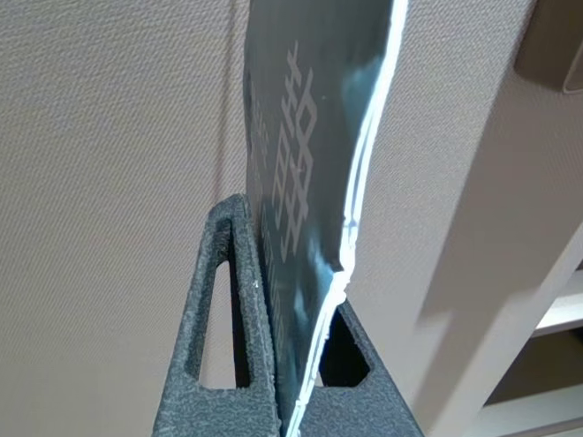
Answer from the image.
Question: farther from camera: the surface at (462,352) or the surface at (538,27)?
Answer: the surface at (462,352)

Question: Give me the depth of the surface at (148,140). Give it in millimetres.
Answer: It's 192 millimeters away.

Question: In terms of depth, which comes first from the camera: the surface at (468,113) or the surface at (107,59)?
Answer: That would be the surface at (107,59).

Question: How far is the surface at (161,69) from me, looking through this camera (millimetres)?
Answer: Depth: 175 millimeters.

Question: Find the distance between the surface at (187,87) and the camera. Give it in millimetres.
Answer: Close to 183 millimeters.

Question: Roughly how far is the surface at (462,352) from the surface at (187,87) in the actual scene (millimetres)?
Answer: About 298 millimeters, straight-line.

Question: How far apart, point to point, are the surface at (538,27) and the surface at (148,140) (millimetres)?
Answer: My estimate is 134 millimeters.

